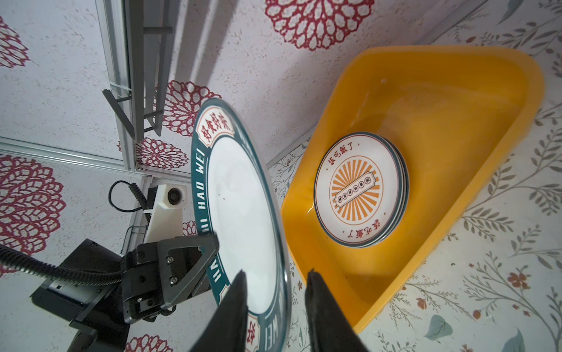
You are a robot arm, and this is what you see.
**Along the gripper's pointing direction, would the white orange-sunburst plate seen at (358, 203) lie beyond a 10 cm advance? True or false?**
true

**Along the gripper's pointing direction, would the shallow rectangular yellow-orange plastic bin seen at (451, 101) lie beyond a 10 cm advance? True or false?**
true

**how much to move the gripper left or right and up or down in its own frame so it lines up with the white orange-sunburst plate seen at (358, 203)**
right by 13.4 cm and down by 10.3 cm

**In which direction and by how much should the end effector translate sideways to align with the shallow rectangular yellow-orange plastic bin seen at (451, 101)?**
right by 22.7 cm

